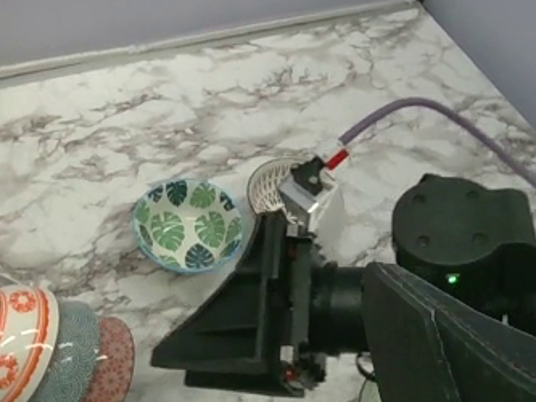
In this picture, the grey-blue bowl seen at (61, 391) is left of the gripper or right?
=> Left
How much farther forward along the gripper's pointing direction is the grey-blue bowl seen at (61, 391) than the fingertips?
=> Approximately 11.4 cm
